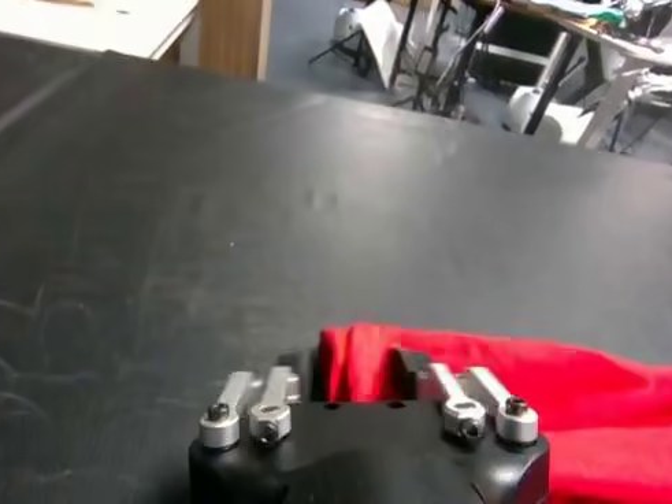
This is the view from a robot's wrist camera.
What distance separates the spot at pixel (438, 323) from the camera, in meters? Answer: 0.27
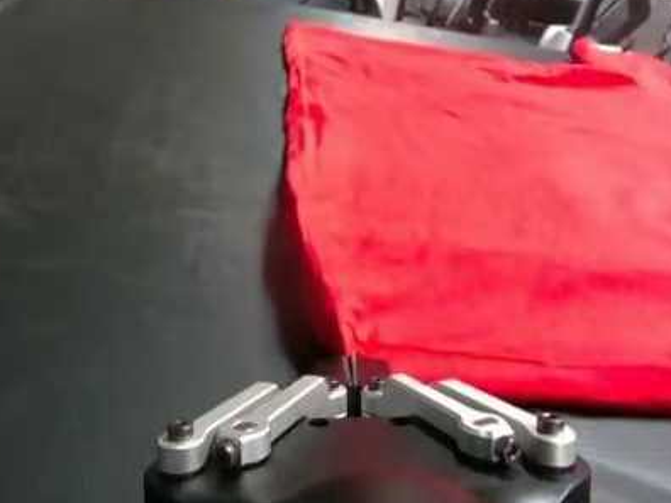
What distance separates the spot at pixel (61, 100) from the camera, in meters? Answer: 0.35
